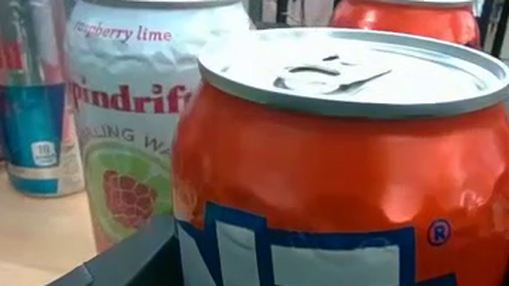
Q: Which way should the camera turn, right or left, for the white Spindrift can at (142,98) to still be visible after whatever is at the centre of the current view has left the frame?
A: left
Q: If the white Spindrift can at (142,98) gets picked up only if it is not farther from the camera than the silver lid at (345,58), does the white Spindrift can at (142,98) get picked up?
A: no
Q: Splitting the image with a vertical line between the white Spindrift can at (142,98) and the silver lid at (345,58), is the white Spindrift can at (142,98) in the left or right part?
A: left
